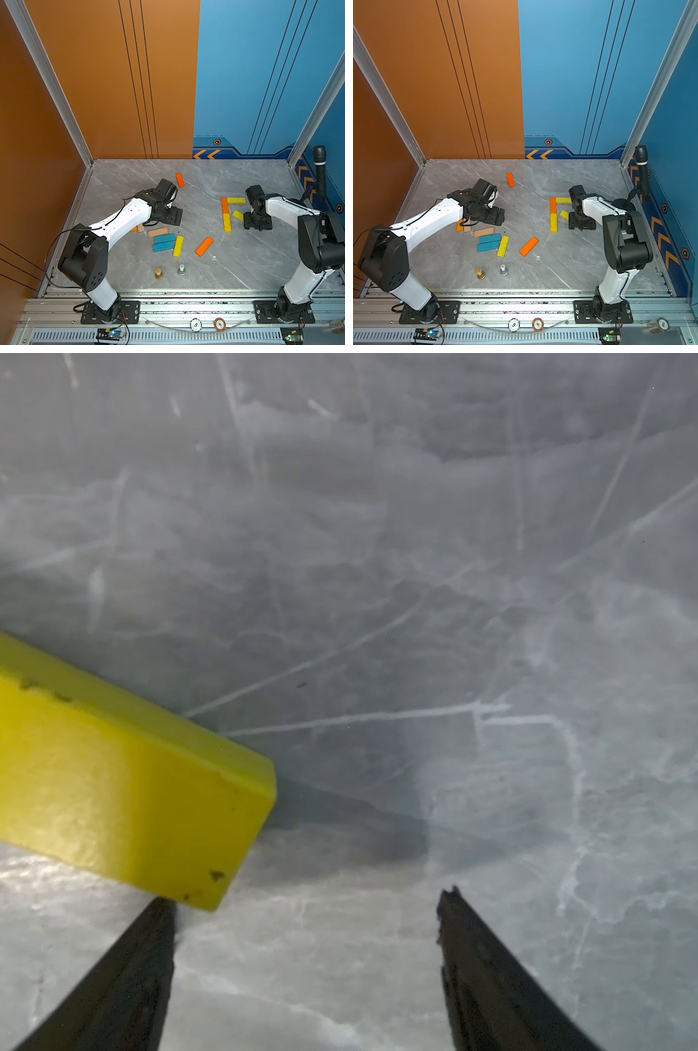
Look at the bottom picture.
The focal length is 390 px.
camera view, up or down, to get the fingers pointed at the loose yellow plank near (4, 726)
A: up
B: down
A: up
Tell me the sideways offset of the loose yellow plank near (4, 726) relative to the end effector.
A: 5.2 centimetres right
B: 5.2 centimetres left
B: 5.2 centimetres left
